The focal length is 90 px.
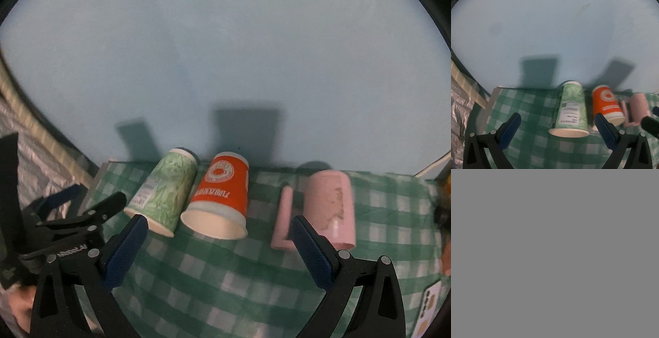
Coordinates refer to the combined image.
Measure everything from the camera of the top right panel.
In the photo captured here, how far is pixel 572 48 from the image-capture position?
0.557 feet

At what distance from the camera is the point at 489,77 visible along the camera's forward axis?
0.275 meters

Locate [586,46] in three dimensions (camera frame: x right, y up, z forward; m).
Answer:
(0.064, 0.078, 0.160)

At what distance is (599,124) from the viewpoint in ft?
0.278

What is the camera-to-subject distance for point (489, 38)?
5.93 inches

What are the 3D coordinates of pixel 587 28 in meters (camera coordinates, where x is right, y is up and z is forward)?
(0.059, 0.103, 0.129)

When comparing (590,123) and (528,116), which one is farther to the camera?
(528,116)

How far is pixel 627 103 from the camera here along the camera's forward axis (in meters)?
0.235

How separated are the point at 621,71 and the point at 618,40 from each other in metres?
0.098

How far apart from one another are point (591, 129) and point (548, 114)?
129 mm

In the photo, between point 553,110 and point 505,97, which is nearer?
point 553,110

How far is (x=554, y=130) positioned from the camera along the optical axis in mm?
149

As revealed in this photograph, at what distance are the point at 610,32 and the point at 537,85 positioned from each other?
250 mm

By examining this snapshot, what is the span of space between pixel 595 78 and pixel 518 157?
0.306 meters

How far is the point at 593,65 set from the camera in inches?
7.67

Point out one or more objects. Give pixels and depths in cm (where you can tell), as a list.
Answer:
- green checked tablecloth (532, 114): 24.0 cm
- orange paper cup (606, 105): 17.2 cm
- green paper cup (571, 111): 16.5 cm
- pink mug (639, 107)
- pale blue wall (557, 33): 14.7 cm

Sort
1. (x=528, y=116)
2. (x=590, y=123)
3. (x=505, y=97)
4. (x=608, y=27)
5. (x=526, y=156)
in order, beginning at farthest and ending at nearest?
(x=505, y=97), (x=528, y=116), (x=590, y=123), (x=526, y=156), (x=608, y=27)

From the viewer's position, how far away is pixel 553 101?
0.262 meters
